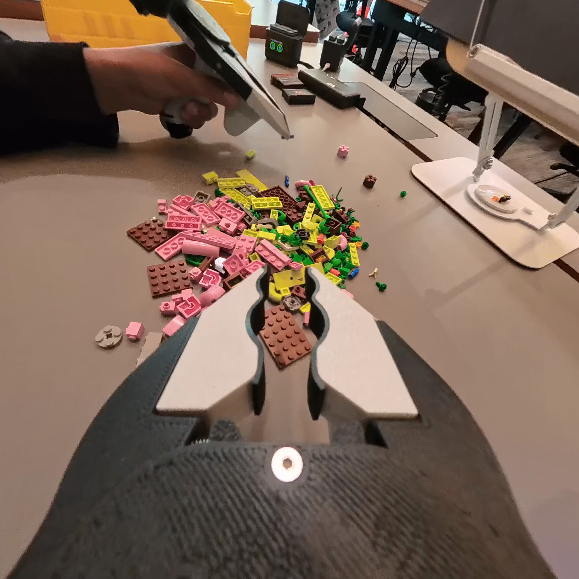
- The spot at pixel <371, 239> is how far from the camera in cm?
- About 29.2 centimeters.
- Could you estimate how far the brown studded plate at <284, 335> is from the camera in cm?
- About 20.4 centimeters.
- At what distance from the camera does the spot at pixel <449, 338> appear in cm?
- About 23.2 centimeters.
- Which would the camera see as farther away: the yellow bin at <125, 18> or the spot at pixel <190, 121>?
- The yellow bin at <125, 18>.
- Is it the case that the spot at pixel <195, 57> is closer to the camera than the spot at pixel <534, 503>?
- No.
